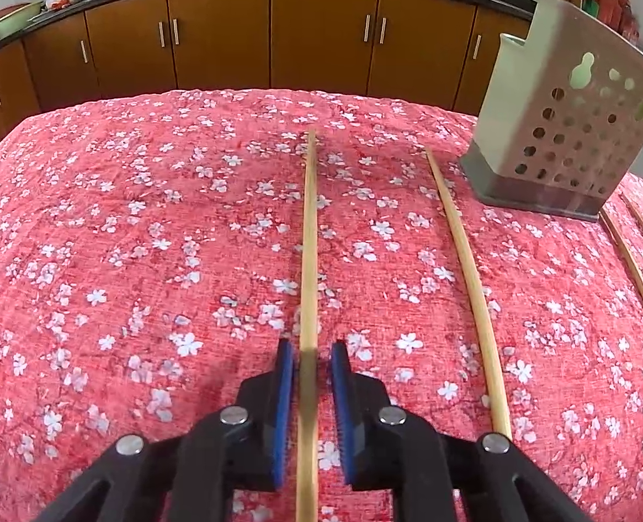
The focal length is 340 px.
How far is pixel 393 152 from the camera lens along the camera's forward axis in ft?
0.74

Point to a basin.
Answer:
(11, 17)

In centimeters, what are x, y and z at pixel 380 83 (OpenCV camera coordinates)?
(22.6, -67.7, 115.3)

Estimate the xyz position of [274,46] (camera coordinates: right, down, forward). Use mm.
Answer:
(-163, -766, 1029)

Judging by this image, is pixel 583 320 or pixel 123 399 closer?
pixel 123 399

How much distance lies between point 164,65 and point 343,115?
3.839 feet

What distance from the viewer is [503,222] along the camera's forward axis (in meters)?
0.19

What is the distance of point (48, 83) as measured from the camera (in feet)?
3.18

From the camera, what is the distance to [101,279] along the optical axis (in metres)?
0.14

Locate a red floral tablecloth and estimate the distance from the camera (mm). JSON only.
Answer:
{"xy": [91, 240], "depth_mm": 154}

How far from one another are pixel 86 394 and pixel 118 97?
144.3 centimetres

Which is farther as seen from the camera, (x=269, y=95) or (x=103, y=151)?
(x=269, y=95)

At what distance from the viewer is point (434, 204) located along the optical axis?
0.628ft

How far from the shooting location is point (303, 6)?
91.6cm

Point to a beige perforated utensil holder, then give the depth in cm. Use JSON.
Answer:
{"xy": [566, 129], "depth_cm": 15.1}

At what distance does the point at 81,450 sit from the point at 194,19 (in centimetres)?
128.7

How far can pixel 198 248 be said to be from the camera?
0.16m

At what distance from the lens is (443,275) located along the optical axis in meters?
0.16

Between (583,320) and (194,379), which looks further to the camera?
(583,320)

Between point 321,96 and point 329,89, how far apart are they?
1.03 m
